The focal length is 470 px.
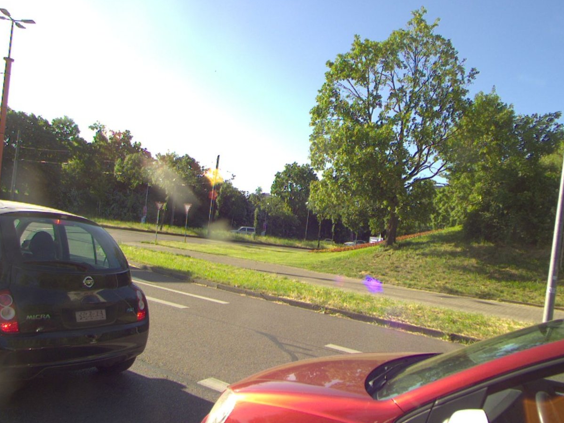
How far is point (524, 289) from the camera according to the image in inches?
643

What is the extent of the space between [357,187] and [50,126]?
220 ft

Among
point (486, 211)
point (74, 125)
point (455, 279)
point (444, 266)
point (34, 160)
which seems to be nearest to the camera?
point (455, 279)

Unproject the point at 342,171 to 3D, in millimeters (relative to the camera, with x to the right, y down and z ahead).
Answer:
(2644, -1690, 20730)

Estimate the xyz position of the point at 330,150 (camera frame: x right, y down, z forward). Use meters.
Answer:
(2.20, -2.66, 21.54)

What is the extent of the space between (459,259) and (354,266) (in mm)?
4797

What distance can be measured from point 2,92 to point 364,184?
23.4 metres

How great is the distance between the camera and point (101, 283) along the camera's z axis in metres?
3.94

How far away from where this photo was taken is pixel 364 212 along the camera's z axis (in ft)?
139

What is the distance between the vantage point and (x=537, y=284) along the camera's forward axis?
54.1 ft

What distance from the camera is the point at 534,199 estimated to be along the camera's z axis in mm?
20079

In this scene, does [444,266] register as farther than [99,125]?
No

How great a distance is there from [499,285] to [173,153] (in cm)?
3621

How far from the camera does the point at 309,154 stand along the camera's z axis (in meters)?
23.4

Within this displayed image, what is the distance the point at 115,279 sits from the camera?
4104 millimetres

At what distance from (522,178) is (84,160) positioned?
217 feet

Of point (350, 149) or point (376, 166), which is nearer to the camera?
point (350, 149)

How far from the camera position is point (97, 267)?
404cm

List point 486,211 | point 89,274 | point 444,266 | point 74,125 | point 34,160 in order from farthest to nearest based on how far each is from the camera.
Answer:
point 74,125 → point 34,160 → point 486,211 → point 444,266 → point 89,274

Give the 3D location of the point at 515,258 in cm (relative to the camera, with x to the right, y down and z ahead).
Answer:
(952, 185, 1914)

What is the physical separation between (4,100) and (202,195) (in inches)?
1997

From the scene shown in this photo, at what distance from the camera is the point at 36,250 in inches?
179

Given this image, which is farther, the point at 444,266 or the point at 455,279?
the point at 444,266
